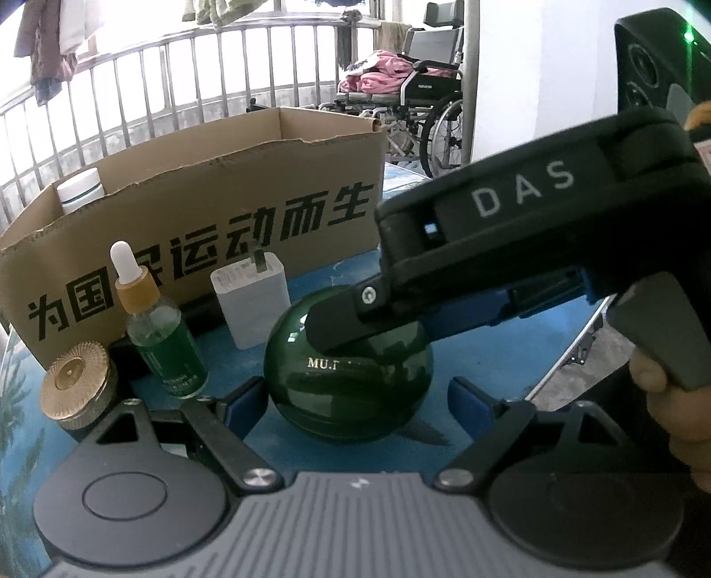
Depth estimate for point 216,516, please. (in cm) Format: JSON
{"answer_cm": 4.6}

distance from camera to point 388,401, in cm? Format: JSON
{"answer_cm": 12.7}

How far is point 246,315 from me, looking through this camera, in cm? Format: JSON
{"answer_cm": 19.8}

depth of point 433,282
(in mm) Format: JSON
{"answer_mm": 78}

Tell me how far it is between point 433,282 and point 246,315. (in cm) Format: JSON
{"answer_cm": 14.9}

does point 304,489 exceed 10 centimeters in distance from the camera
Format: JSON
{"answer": false}

